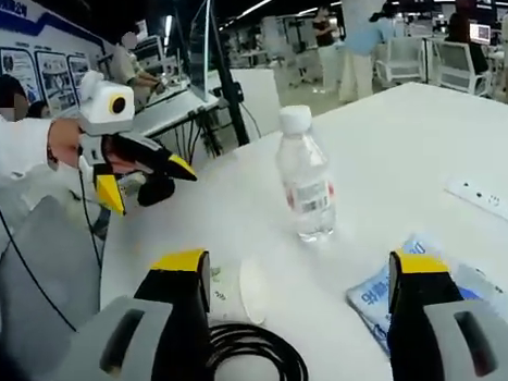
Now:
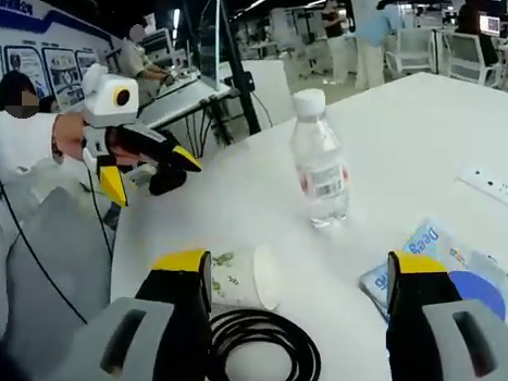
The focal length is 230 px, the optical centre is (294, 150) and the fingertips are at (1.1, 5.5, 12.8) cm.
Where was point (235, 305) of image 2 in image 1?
[221, 319]
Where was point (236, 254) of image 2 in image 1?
[223, 269]
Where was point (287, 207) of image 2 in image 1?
[274, 221]
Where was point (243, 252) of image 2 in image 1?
[229, 267]
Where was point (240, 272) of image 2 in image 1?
[227, 287]
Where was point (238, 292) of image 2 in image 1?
[225, 307]
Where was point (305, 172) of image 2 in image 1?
[290, 188]
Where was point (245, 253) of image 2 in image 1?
[231, 268]
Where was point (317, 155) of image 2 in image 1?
[302, 170]
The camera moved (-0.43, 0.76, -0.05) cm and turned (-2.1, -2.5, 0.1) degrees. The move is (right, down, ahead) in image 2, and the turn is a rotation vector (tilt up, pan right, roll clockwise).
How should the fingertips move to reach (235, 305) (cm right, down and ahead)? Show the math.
Match in image 1: (221, 319)
Lens distortion: too large to triangulate
Estimated depth ≈ 17.9 cm
Right of the camera ≈ -5.7 cm
Down from the camera ≈ 14.9 cm
Offset = (right, down, depth) − fingertips = (-5.7, 14.9, 17.9) − (1.1, 5.5, 12.8) = (-6.8, 9.4, 5.1) cm
Is that point where the fingertips would close? no
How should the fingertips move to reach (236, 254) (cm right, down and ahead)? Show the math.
Match in image 1: (223, 269)
Lens distortion: too large to triangulate
Estimated depth ≈ 20.6 cm
Right of the camera ≈ -5.7 cm
Down from the camera ≈ 10.3 cm
Offset = (right, down, depth) − fingertips = (-5.7, 10.3, 20.6) − (1.1, 5.5, 12.8) = (-6.8, 4.8, 7.8) cm
Is that point where the fingertips would close? no
